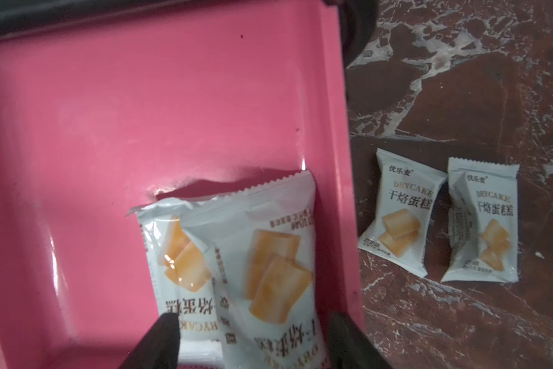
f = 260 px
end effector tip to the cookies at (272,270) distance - 0.8in.
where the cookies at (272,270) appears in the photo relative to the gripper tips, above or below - Above.
